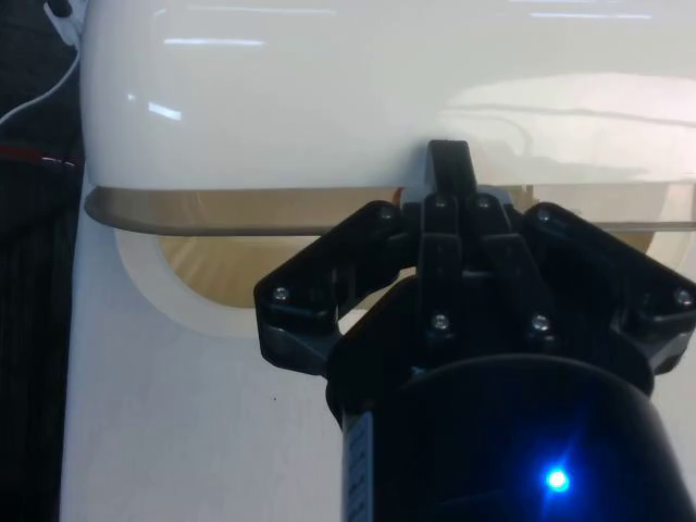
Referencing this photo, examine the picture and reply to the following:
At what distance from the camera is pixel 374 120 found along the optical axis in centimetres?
25.3

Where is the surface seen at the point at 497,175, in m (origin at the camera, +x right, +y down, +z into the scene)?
(0.059, -0.039, 0.265)

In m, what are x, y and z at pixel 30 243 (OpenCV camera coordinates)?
(-0.598, -0.055, 1.252)

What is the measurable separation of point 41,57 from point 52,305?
0.47m

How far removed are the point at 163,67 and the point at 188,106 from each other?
0.62 inches

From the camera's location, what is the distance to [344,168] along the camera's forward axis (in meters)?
0.26

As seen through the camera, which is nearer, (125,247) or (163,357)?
(125,247)

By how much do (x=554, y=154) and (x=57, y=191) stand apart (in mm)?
1262

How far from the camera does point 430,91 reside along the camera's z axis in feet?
0.81

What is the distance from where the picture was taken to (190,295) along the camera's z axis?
0.41 meters

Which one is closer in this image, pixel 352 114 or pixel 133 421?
pixel 352 114

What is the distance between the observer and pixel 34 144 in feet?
4.27

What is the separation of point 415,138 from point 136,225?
0.12 metres

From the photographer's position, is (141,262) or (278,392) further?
(278,392)

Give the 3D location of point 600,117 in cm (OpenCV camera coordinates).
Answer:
(9.6, -5.9, 25.5)

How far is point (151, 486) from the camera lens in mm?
615

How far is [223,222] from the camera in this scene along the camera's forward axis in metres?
0.27

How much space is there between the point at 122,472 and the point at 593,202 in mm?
503

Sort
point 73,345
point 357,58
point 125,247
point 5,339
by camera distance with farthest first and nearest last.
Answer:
1. point 5,339
2. point 73,345
3. point 125,247
4. point 357,58

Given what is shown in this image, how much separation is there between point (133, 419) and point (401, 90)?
452 mm

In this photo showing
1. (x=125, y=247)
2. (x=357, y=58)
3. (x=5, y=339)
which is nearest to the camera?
(x=357, y=58)

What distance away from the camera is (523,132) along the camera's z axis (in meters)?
0.26

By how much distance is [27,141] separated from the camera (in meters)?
1.30
